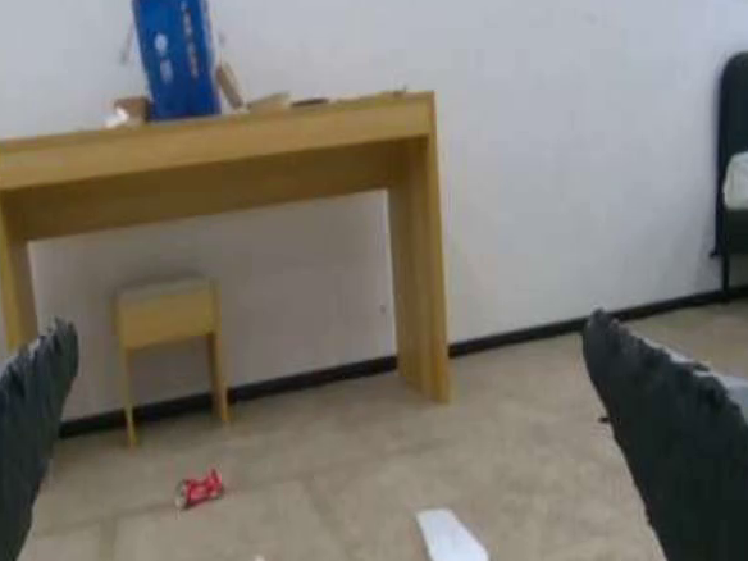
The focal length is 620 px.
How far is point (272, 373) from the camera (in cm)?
245.9
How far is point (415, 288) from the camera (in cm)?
220.7
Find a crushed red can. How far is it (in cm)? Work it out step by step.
Position in the image: (195, 491)
Opposite edges: (176, 498), (220, 480)
Size in pixels = sqrt((220 - 176)^2 + (498 - 480)^2) = 48 px
True size ≈ 12.0 cm
Distance from the camera = focal length * true size / size in pixels = 620 * 12.0 / 48 = 155.0 cm
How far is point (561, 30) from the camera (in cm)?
254.1
